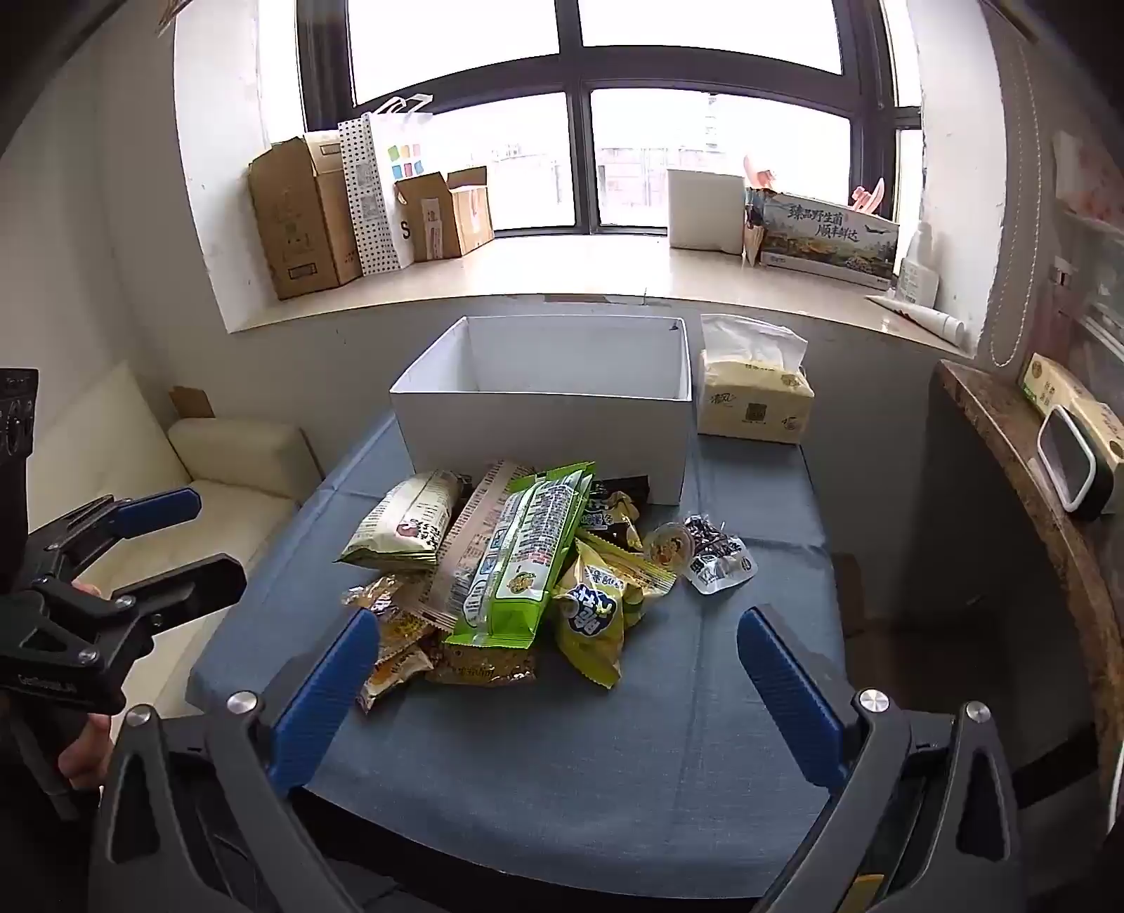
With the gripper opened to 2 centimetres, will the yellow packet at (587,594) fit between the fingers? Return JSON.

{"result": false}

How long is the yellow packet at (587,594) in actual size? Report lengths in cm. Return JSON.

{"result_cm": 9.7}

what depth is the white box at (583,366) at
Report lengths in cm. Return JSON.

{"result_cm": 55.7}

